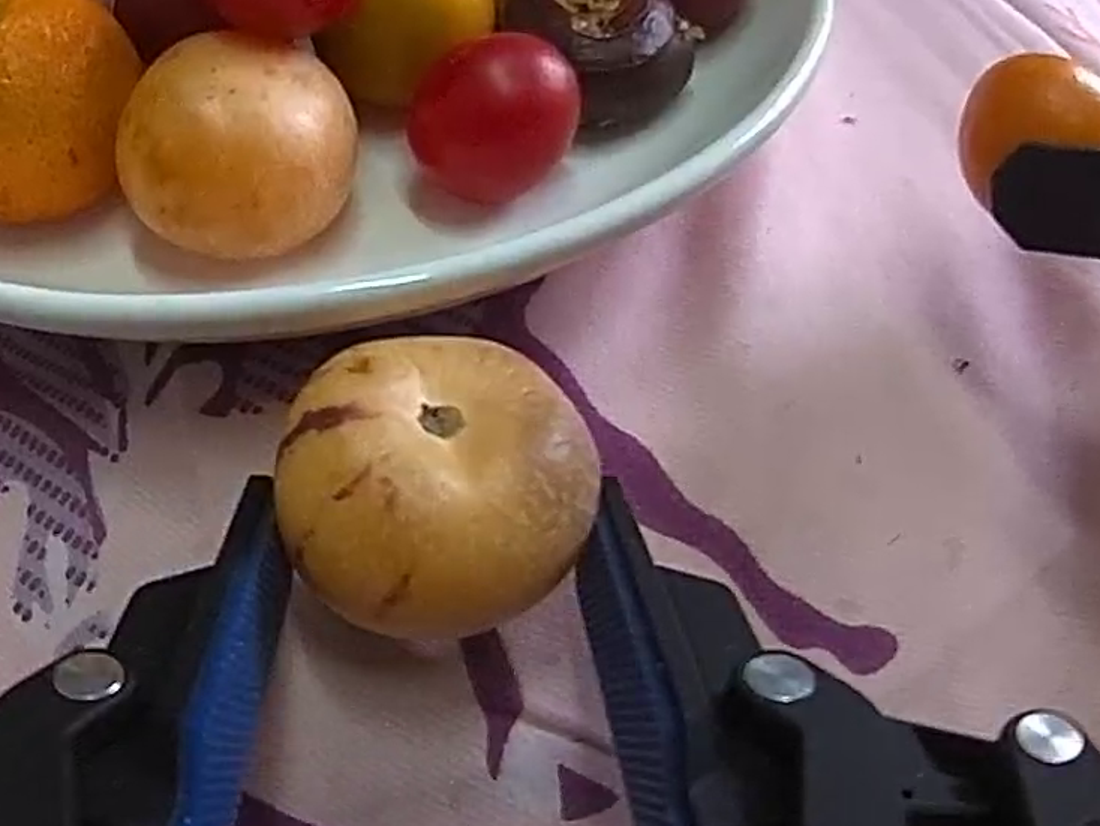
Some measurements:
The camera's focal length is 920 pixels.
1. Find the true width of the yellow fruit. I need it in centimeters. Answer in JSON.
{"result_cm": 4.0}
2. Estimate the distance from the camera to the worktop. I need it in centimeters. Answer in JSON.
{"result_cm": 14.0}
